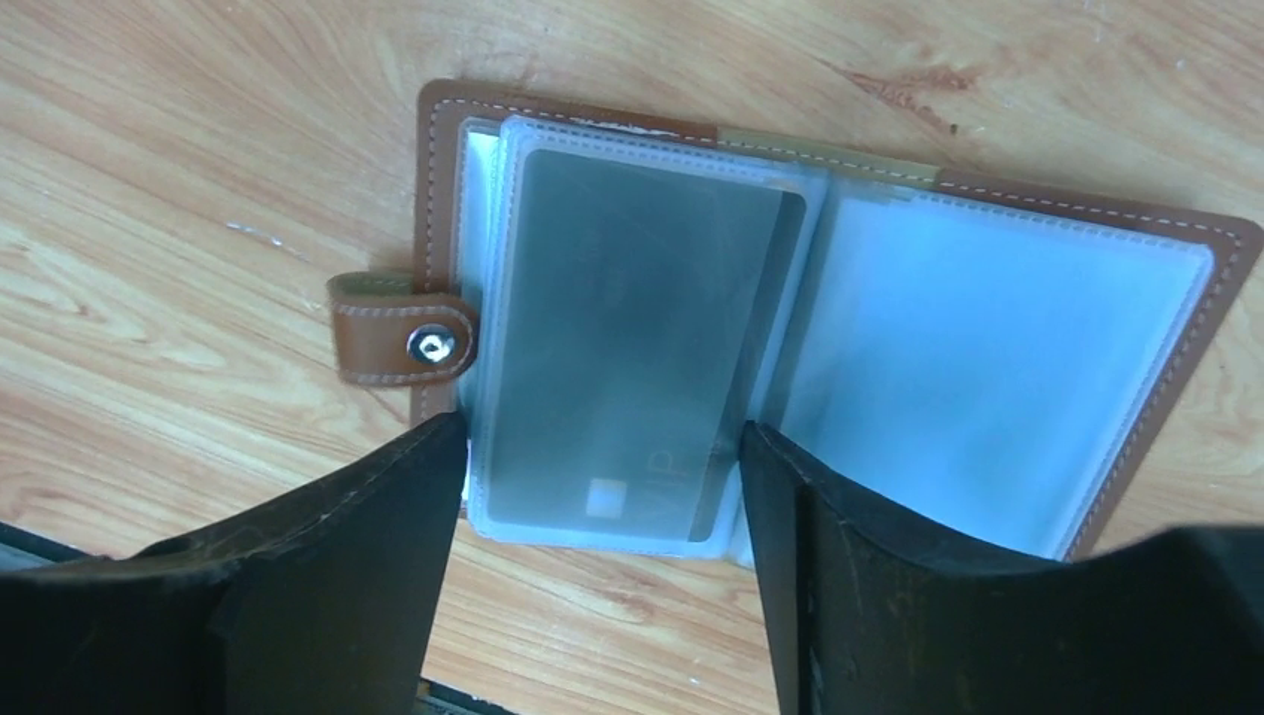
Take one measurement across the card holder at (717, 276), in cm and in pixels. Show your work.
Actual size ≈ 16.5 cm
Edge pixels: (407, 296), (1157, 430)
Size in pixels = √((1157 - 407)² + (430 - 296)²) = 762 px
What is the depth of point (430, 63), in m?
0.127
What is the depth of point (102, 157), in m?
0.139
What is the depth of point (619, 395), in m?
0.136
